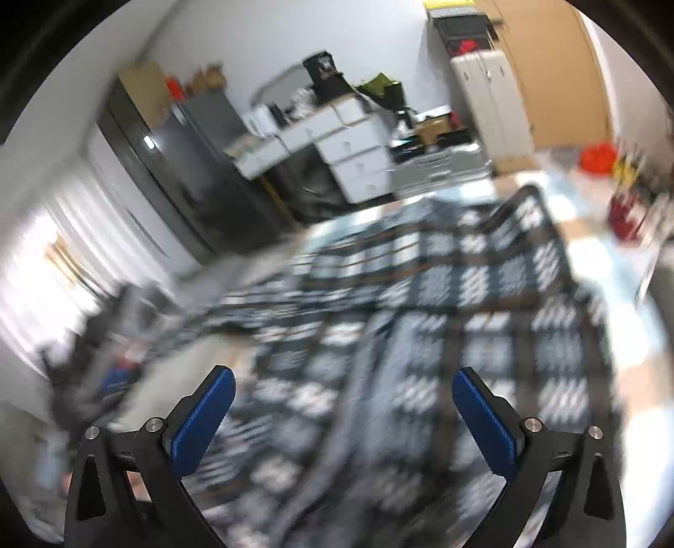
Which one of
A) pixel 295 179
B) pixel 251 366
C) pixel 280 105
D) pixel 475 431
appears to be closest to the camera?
pixel 475 431

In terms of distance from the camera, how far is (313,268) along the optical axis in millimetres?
468

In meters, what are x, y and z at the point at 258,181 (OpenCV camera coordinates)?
(-0.626, -0.795, 1.684)

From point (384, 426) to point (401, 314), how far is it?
0.14 meters

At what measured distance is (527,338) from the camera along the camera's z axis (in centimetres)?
21.2

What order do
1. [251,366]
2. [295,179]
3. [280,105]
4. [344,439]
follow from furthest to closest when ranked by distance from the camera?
[295,179] > [280,105] > [251,366] > [344,439]

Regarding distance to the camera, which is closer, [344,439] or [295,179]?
[344,439]

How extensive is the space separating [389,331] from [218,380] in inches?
9.45

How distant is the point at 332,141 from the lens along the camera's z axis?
4.015ft

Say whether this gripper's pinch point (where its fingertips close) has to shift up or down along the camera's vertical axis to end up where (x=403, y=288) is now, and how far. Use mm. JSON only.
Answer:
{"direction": "up", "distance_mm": 41}

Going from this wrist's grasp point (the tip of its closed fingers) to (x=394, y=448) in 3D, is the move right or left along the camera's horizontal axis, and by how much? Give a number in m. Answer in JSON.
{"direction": "right", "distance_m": 0.044}

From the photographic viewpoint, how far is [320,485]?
0.653ft

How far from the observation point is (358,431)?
0.23 m

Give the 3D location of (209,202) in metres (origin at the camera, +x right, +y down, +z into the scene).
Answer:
(-1.045, -0.691, 1.715)

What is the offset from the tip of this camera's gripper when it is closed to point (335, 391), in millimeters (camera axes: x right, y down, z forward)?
(-11, 76, 150)

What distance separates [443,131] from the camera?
101.7cm

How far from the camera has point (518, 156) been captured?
3.069ft

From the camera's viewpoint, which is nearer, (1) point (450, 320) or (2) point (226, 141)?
(1) point (450, 320)

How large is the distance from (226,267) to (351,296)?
81.58 inches

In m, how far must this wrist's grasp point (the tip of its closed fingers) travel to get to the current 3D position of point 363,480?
0.15

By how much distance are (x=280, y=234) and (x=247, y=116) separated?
94.4 cm

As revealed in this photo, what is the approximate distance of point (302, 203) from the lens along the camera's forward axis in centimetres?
164.9

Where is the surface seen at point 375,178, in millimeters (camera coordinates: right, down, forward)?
(167, -629, 1345)

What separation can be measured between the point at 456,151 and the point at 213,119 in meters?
1.64

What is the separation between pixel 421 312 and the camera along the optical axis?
305 millimetres

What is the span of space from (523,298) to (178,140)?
2.06 m

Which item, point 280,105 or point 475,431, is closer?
point 475,431
